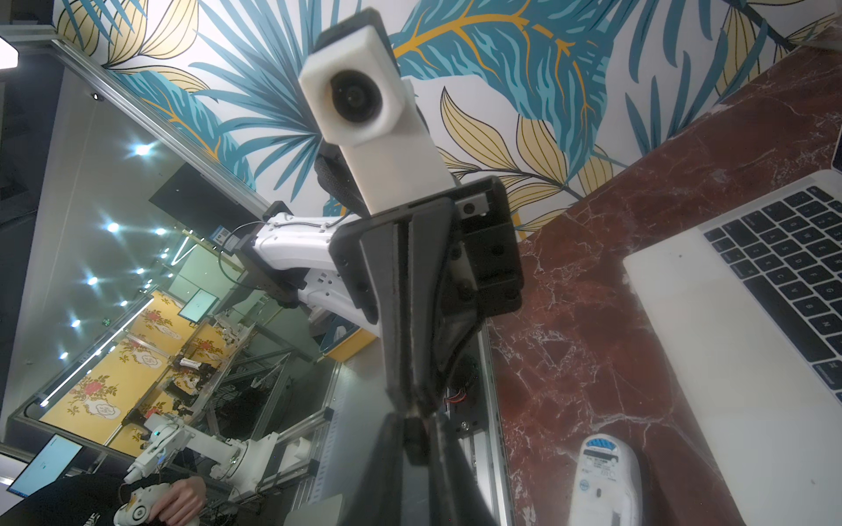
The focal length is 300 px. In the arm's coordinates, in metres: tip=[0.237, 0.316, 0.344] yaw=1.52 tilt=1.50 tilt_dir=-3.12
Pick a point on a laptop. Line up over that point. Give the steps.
Laptop: at (729, 318)
Going straight down, the gripper lands at: (416, 428)
Error right in the image ≈ 0.163 m
Error up in the image ≈ 0.189 m
Image right, in the arm's axes = (cos(yaw), sin(yaw)) = (cos(1.52), sin(1.52)) = (0.051, 0.999)
Image up, in the arm's axes = (-sin(yaw), cos(yaw)) = (-0.999, 0.051)
Move = error right · image right + error up · image up = 0.163 · (0.051, 0.999) + 0.189 · (-0.999, 0.051) = (-0.180, 0.172) m
New position = tip + move = (0.237, 0.316) + (-0.180, 0.172) = (0.057, 0.488) m
Length of the move = √((-0.180)² + 0.172²) = 0.249 m
Lined up before moving (within 0.02 m)? 0.249 ≥ 0.02, so no
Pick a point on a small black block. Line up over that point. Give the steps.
Small black block: at (413, 440)
Going straight down, the gripper lands at: (416, 428)
Error right in the image ≈ 0.003 m
Error up in the image ≈ -0.007 m
Image right, in the arm's axes = (cos(yaw), sin(yaw)) = (cos(1.52), sin(1.52)) = (0.051, 0.999)
Image up, in the arm's axes = (-sin(yaw), cos(yaw)) = (-0.999, 0.051)
Move = error right · image right + error up · image up = 0.003 · (0.051, 0.999) + (-0.007) · (-0.999, 0.051) = (0.007, 0.003) m
New position = tip + move = (0.237, 0.316) + (0.007, 0.003) = (0.244, 0.319) m
Length of the move = √(0.007² + 0.003²) = 0.008 m
Lined up before moving (within 0.02 m)? 0.008 < 0.02, so yes
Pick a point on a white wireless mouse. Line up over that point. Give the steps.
White wireless mouse: at (603, 483)
Going straight down, the gripper lands at: (416, 428)
Error right in the image ≈ -0.026 m (measured in the arm's xy plane; from this camera angle, the point appears right of the landing spot)
Error up in the image ≈ 0.089 m (measured in the arm's xy plane; from this camera angle, the point appears below the landing spot)
Image right, in the arm's axes = (cos(yaw), sin(yaw)) = (cos(1.52), sin(1.52)) = (0.051, 0.999)
Image up, in the arm's axes = (-sin(yaw), cos(yaw)) = (-0.999, 0.051)
Move = error right · image right + error up · image up = -0.026 · (0.051, 0.999) + 0.089 · (-0.999, 0.051) = (-0.090, -0.021) m
New position = tip + move = (0.237, 0.316) + (-0.090, -0.021) = (0.147, 0.295) m
Length of the move = √((-0.090)² + (-0.021)²) = 0.092 m
Lined up before moving (within 0.02 m)? 0.092 ≥ 0.02, so no
